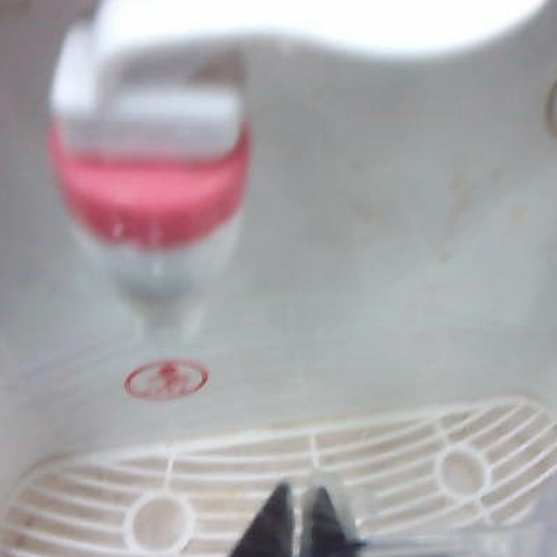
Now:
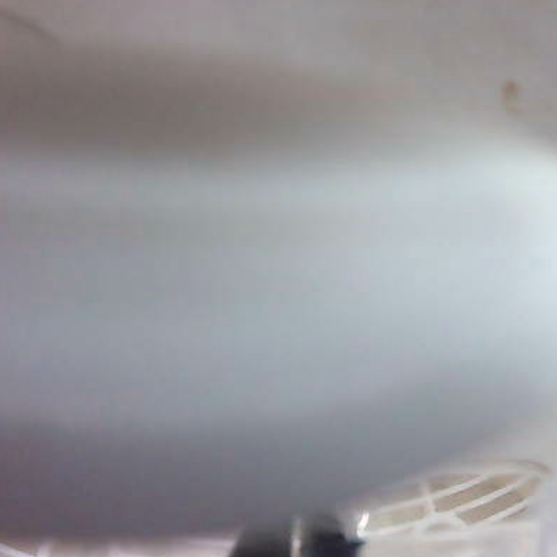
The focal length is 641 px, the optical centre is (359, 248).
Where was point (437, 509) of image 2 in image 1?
[452, 441]
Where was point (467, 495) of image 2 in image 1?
[474, 426]
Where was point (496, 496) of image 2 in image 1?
[498, 423]
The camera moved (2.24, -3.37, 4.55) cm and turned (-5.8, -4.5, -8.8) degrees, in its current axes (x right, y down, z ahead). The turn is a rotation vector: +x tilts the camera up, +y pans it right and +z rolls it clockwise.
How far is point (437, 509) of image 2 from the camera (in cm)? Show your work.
In image 1: (452, 441)
Lens distortion: small
Corrected for the turn = (452, 441) rotated by (5.8, 4.5, 8.8) degrees = (475, 390)
Shift in y = 390 - 509 = -119 px
Pixels from centre = 390 - 248 = 142 px
Depth = (focal length * move down - pixels from centre * move ahead) / shift = (641 * (-3.37) - 142 * 4.55) / (-119) = (-2160.17 - 646.1) / (-119) = -2806.27 / (-119) = 23.6 cm
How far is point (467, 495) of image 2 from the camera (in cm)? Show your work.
In image 1: (474, 426)
Lens distortion: small
Corrected for the turn = (474, 426) rotated by (5.8, 4.5, 8.8) degrees = (500, 379)
Shift in y = 379 - 495 = -116 px
Pixels from centre = 379 - 248 = 131 px
Depth = (focal length * move down - pixels from centre * move ahead) / shift = (641 * (-3.37) - 131 * 4.55) / (-116) = (-2160.17 - 596.05) / (-116) = -2756.22 / (-116) = 23.8 cm
